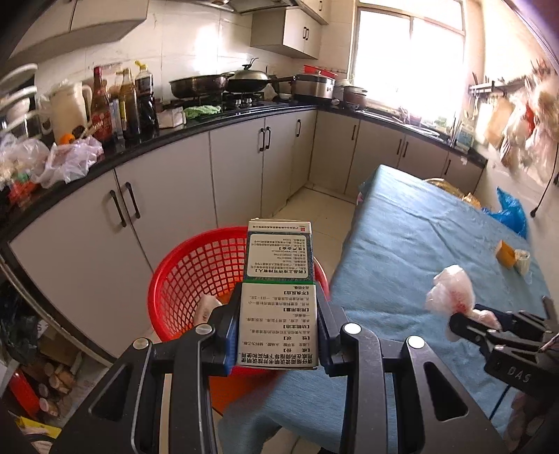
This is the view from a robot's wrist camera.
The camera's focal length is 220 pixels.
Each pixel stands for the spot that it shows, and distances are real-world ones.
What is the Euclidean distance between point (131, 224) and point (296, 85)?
1.58 metres.
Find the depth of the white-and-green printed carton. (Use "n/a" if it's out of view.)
0.10 metres.
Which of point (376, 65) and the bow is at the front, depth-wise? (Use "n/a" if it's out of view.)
n/a
